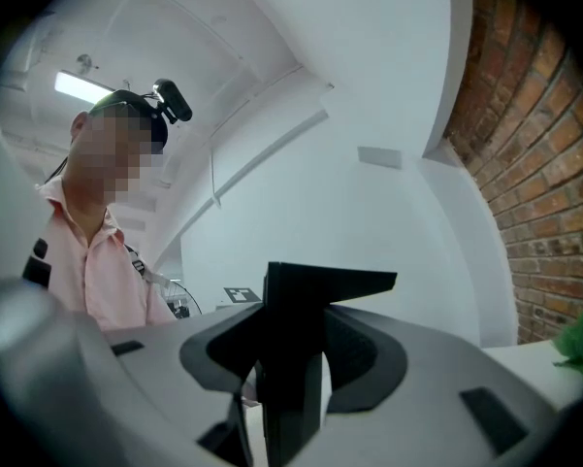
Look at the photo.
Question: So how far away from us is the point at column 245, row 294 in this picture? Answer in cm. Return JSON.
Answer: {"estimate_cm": 23.6}

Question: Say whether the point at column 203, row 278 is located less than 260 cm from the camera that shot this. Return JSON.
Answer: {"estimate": true}

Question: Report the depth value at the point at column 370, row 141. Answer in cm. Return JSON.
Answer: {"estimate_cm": 58.8}

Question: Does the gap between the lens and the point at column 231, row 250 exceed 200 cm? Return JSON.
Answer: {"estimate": false}

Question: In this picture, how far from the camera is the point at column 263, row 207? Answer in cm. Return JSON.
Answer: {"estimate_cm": 105.0}

